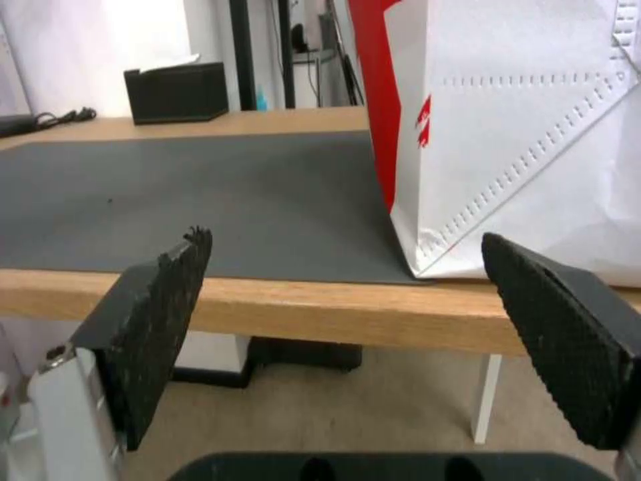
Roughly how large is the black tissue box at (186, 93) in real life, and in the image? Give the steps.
Physical span ≈ 22.9 cm
Edges: (129, 99), (226, 90)
Span in pixels = √((226 − 129)² + (99 − 90)²) = 97 px
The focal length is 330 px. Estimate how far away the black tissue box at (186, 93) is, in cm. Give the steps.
Distance from the camera = focal length × physical span / span in pixels = 330 × 22.9 / 97 = 77.9 cm
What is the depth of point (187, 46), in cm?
84.3
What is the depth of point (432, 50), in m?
0.201
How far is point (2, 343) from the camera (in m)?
1.123
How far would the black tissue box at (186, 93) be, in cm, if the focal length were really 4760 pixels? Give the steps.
Distance from the camera = focal length × physical span / span in pixels = 4760 × 22.9 / 97 = 1123.8 cm
